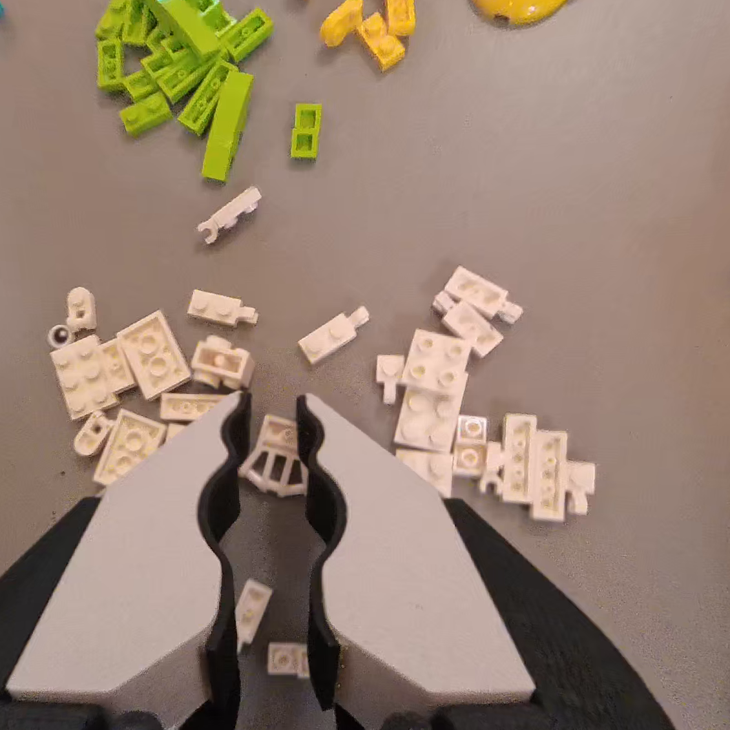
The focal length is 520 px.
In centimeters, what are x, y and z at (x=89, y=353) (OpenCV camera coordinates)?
(-8.8, -0.4, 15.5)

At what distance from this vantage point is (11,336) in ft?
0.528

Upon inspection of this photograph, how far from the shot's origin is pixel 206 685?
0.064 m

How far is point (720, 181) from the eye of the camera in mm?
175

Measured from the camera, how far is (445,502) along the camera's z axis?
0.096 meters

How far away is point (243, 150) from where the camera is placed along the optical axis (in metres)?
0.177

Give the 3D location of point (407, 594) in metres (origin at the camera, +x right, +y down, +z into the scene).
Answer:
(0.006, 0.034, 0.075)

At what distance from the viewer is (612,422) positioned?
158 millimetres

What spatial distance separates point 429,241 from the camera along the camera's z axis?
0.559ft

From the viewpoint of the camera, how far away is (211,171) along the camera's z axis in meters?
0.171

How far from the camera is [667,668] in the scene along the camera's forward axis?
0.466ft

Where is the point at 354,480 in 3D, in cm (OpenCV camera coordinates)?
(-0.3, 2.3, 10.0)

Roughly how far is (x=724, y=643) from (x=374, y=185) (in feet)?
0.525
